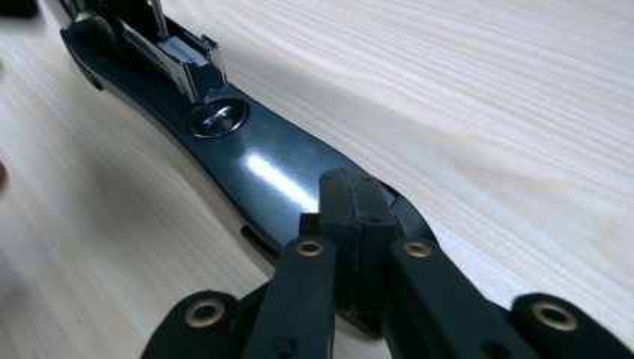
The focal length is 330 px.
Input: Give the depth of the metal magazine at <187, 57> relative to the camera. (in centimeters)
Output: Depth: 13.7cm.
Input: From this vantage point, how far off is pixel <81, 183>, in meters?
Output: Somewhere near 0.143m.
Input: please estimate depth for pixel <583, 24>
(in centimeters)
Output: Around 22.2cm.
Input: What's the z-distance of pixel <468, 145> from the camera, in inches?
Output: Its depth is about 6.1in.
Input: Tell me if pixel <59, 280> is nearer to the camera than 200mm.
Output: Yes.
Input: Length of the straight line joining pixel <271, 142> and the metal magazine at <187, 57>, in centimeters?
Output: My estimate is 5.1cm.
